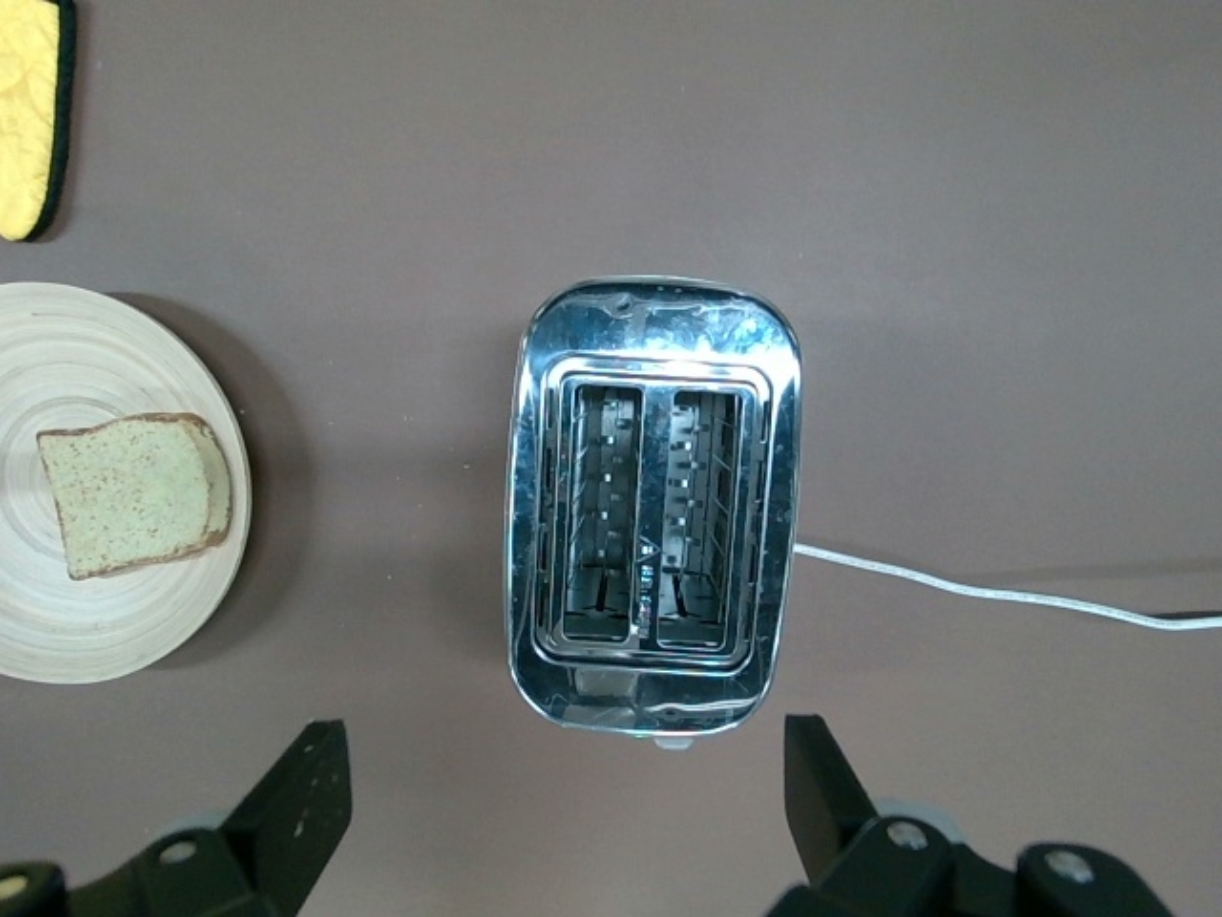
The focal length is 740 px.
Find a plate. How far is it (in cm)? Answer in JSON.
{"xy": [86, 362], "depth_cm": 55.4}
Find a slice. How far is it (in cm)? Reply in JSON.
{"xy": [142, 488], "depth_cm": 54.9}
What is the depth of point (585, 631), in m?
0.41
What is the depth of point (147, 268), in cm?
56.7
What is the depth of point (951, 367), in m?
0.55
